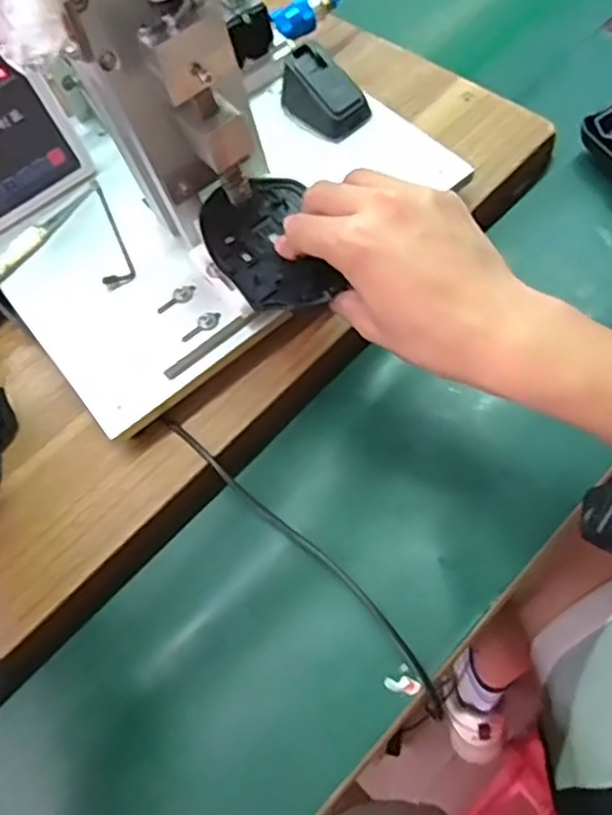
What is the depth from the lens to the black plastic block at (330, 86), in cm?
49.7
